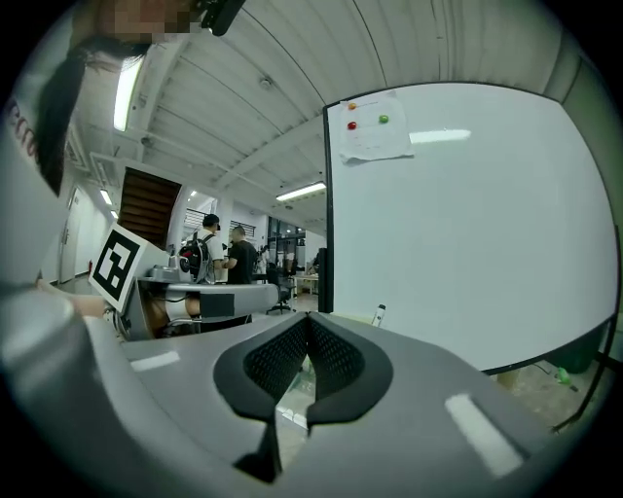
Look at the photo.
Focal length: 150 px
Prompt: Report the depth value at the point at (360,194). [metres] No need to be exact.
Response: 0.35

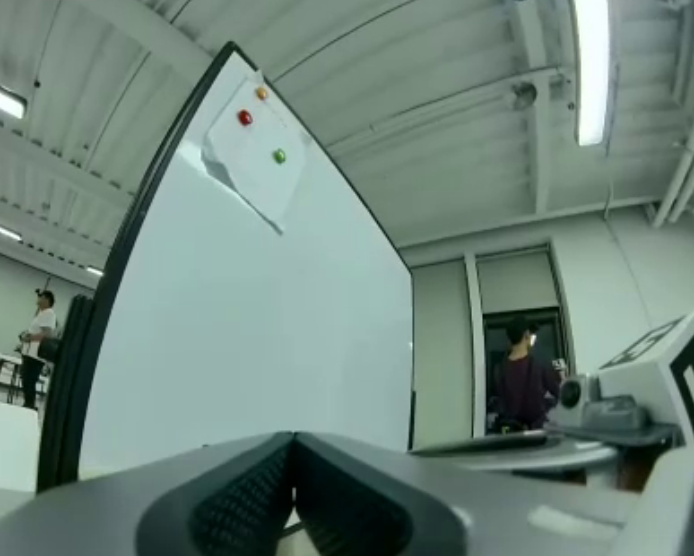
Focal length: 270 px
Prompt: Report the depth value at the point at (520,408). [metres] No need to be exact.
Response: 1.54

